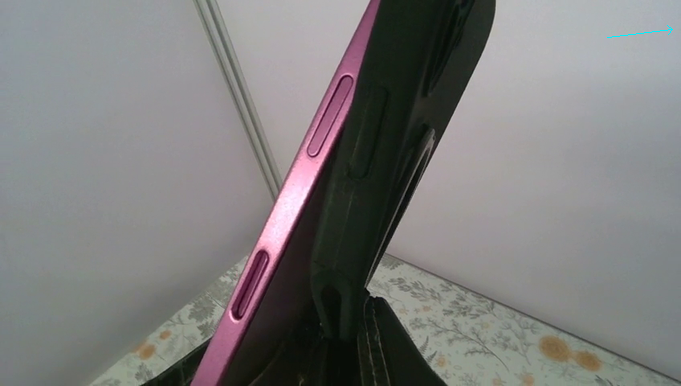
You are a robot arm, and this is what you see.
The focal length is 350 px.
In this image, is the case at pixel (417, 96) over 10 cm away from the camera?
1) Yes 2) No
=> 2) No
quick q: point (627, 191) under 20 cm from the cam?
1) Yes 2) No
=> 2) No
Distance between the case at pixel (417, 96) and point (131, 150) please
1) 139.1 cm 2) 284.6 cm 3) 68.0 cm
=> 3) 68.0 cm
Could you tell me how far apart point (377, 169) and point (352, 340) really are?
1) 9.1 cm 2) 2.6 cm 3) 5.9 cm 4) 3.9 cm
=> 4) 3.9 cm
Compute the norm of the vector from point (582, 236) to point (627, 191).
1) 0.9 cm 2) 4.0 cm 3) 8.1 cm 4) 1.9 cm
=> 3) 8.1 cm
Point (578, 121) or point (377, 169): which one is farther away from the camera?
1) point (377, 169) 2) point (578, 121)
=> 2) point (578, 121)
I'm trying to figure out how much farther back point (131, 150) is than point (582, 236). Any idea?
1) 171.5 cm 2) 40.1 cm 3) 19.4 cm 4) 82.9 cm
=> 3) 19.4 cm
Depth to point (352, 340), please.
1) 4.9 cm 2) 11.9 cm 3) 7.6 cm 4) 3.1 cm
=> 3) 7.6 cm
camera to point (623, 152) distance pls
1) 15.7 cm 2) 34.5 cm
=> 2) 34.5 cm
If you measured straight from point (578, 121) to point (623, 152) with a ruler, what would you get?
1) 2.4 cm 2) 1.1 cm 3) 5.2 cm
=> 3) 5.2 cm
